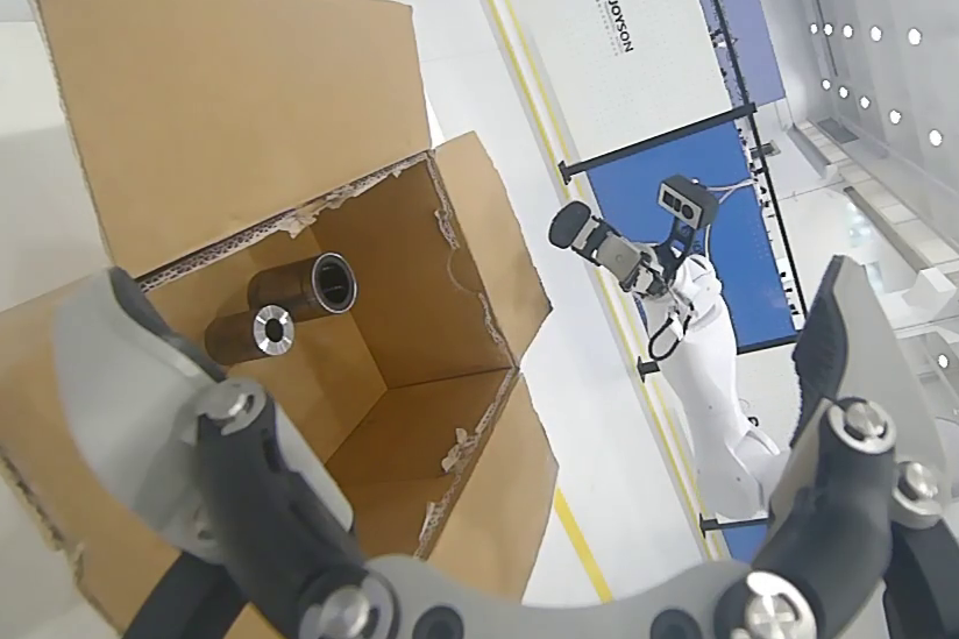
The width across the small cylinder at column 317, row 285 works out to 47 millimeters.
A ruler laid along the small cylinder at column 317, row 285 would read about 83 millimeters.
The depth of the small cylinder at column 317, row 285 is 431 millimeters.
